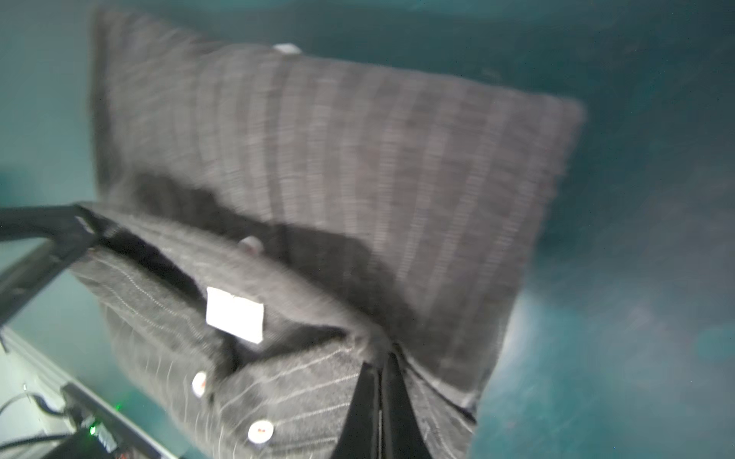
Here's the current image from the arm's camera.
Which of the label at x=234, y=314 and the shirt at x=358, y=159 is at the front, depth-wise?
The shirt
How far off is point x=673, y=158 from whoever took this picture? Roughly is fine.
77 millimeters
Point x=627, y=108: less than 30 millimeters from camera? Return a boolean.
False
